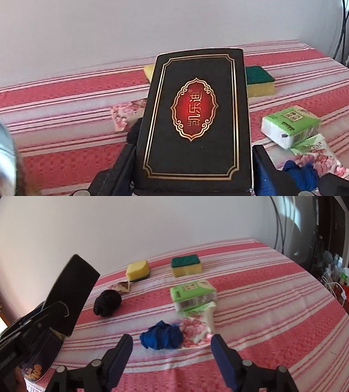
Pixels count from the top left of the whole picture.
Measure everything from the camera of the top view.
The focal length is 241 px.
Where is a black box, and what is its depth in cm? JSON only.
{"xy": [197, 127], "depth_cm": 11.8}
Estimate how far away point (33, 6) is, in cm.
33.3
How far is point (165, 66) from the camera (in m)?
0.15
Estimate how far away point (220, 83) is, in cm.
13.2
